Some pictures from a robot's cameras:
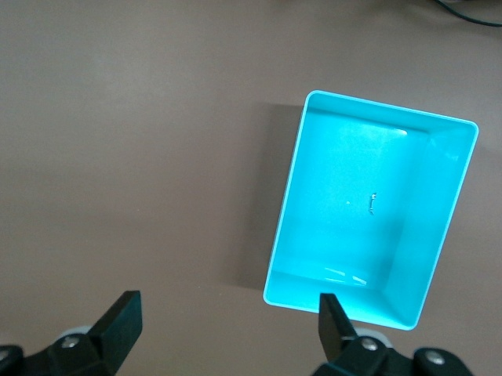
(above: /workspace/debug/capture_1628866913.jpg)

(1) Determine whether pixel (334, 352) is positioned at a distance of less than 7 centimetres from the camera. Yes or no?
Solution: No.
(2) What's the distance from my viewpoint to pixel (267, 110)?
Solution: Approx. 51.4 centimetres.
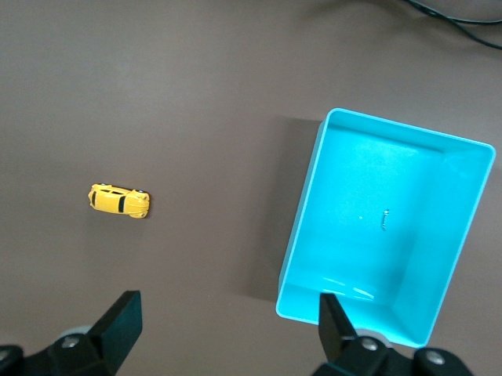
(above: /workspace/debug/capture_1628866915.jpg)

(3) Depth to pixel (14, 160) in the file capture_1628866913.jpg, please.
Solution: Approx. 53.8 centimetres.
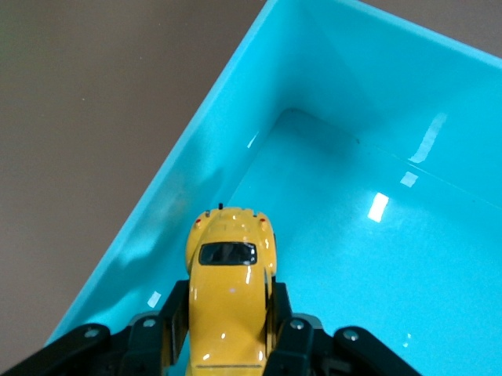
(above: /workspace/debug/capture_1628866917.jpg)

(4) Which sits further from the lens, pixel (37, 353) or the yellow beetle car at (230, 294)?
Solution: The yellow beetle car at (230, 294).
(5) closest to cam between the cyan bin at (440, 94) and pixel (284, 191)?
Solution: The cyan bin at (440, 94).
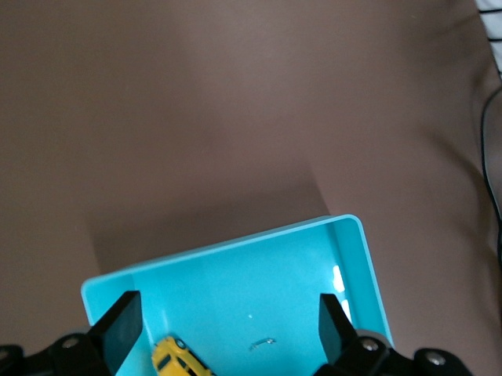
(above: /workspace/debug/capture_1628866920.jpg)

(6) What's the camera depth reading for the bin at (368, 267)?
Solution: Approx. 34.1 centimetres.
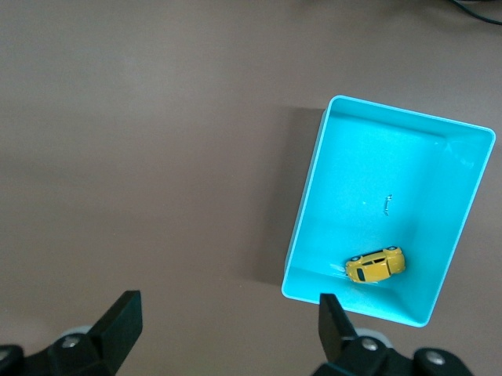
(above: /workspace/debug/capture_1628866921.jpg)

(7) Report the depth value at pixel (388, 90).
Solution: Approx. 52.1 centimetres.
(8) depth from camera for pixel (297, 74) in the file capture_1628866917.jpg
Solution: Approx. 19.6 centimetres.
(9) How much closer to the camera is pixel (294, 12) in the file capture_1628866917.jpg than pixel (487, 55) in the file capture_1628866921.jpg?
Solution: 35.1 centimetres.
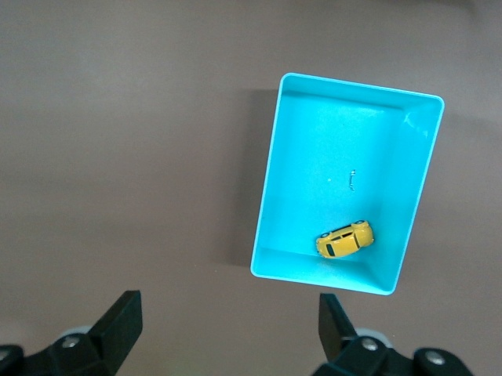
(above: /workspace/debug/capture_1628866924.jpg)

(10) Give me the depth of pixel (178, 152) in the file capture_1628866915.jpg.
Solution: Approx. 53.6 centimetres.
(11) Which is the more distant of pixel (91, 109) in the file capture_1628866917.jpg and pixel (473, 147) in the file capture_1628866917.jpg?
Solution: Pixel (91, 109) in the file capture_1628866917.jpg.
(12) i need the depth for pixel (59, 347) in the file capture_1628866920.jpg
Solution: Approx. 10.1 centimetres.
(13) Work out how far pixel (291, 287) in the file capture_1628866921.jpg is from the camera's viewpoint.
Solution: Approx. 50.7 centimetres.
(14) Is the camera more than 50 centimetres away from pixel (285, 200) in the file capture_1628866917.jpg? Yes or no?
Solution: No.
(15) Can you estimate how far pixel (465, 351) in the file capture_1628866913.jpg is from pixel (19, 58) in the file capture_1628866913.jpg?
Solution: Approx. 96.7 centimetres.
